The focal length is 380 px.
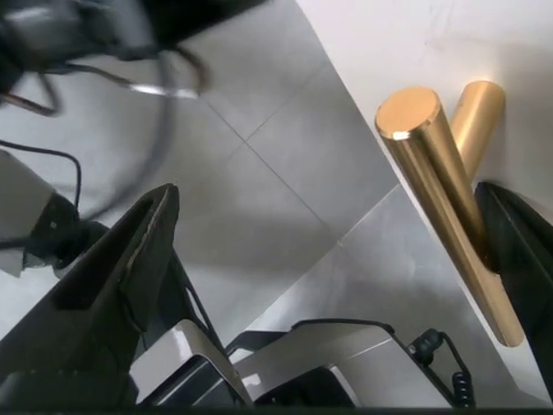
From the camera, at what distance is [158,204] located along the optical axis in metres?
0.108

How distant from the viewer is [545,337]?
0.082m

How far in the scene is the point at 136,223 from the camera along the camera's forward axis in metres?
0.101

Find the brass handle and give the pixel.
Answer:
[451, 197]

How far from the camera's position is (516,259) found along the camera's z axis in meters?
0.093

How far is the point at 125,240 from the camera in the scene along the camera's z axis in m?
0.095
